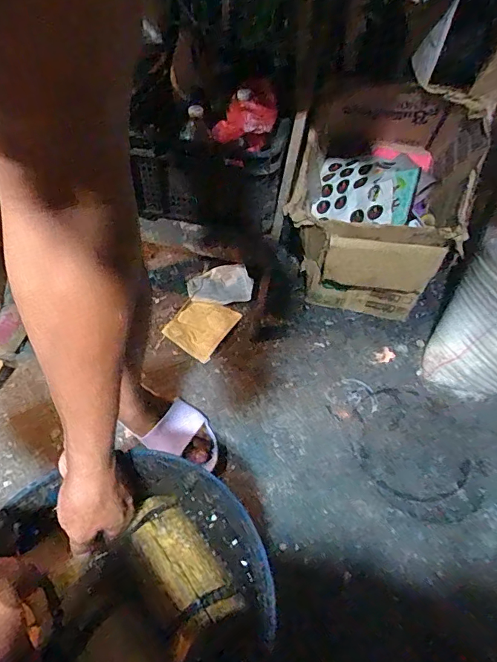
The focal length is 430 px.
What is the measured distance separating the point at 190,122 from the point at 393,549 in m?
0.888

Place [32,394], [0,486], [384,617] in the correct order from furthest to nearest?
[32,394] → [0,486] → [384,617]

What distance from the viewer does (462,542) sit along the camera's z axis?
2.462ft

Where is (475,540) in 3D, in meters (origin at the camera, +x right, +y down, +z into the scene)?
(0.400, 0.369, 0.755)

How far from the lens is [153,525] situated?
1.621 feet

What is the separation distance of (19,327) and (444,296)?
102.2 centimetres

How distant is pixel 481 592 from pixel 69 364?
747mm

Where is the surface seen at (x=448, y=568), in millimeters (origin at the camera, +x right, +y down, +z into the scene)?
(336, 400, 721)

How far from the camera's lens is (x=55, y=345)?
342 millimetres

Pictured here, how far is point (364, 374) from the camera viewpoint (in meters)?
0.950

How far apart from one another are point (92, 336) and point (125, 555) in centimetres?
28.7

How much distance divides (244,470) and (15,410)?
46.6cm

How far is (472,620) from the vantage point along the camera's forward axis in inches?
26.24

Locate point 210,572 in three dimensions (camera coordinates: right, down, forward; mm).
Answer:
(-41, 259, 459)

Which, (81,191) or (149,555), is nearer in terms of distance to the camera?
(81,191)

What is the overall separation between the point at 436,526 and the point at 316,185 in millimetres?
725

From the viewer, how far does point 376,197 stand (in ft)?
2.944

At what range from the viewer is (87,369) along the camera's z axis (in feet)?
1.157

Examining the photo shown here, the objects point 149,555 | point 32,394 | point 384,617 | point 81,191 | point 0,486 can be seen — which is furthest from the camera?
point 32,394

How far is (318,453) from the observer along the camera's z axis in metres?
0.827

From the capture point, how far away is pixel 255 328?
1052mm

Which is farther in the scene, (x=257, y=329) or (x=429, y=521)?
(x=257, y=329)

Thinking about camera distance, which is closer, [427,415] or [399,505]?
[399,505]
